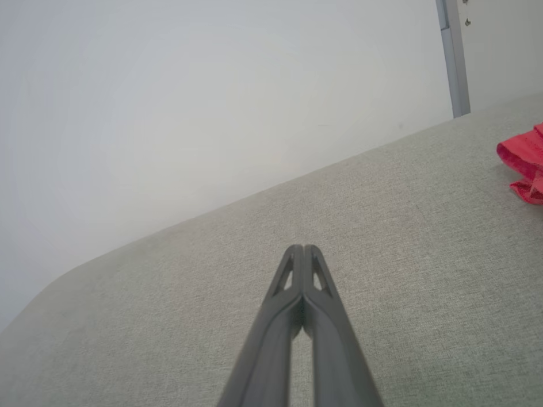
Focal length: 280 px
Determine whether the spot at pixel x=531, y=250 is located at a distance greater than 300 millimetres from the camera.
nope

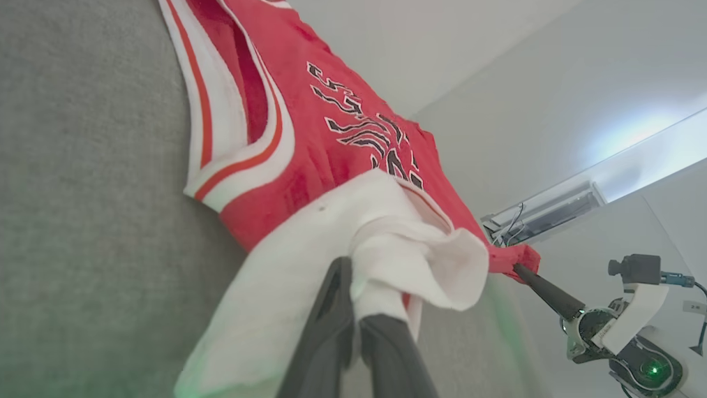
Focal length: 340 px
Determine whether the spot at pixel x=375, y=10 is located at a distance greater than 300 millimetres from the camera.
yep

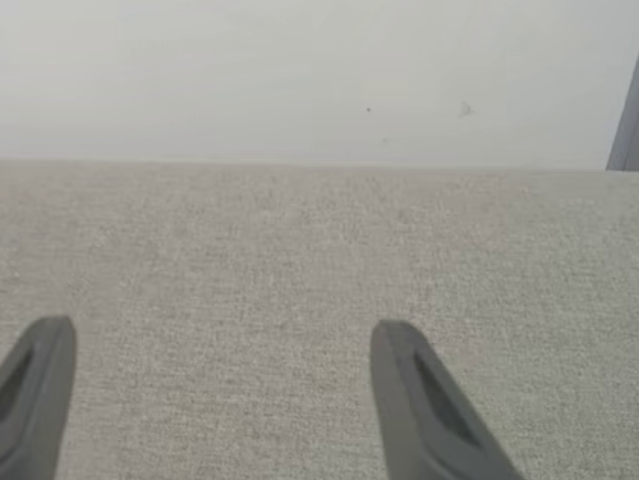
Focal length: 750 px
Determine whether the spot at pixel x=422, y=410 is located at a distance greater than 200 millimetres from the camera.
nope

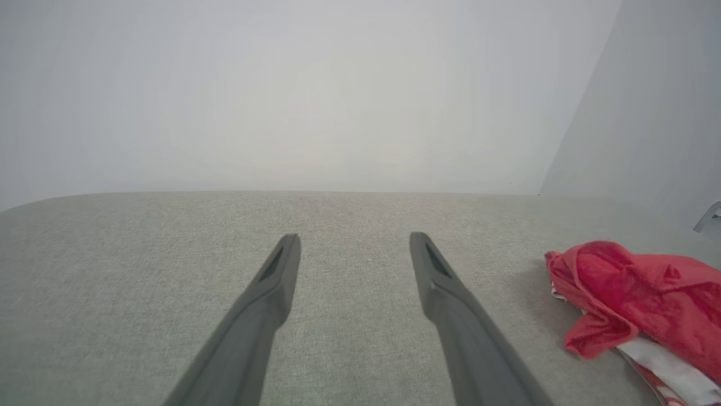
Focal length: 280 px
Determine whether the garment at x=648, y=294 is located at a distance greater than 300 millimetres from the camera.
nope

